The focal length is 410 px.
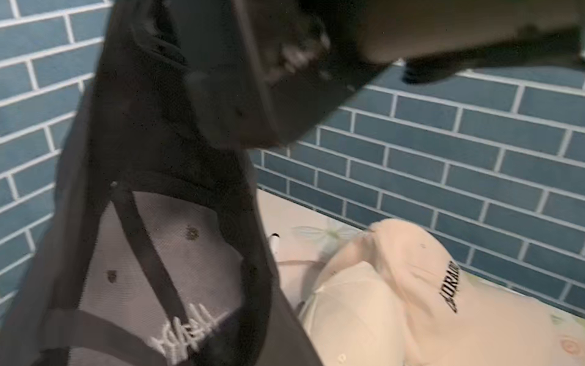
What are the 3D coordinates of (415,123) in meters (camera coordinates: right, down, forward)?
(0.185, -0.085, 0.662)

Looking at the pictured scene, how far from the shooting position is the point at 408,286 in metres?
0.520

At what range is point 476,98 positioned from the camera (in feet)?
1.977

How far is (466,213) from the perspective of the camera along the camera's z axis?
26.93 inches

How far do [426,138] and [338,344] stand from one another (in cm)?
37.2

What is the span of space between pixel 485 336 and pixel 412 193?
233 millimetres

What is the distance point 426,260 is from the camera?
0.557m

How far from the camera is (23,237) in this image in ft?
1.754

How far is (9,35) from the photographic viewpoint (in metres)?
0.447

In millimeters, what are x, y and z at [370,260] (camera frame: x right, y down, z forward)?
(97, 95, 555)

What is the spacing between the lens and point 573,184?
1.936 ft

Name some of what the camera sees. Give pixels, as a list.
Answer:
- grey baseball cap (156,286)

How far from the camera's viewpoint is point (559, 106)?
0.560 metres
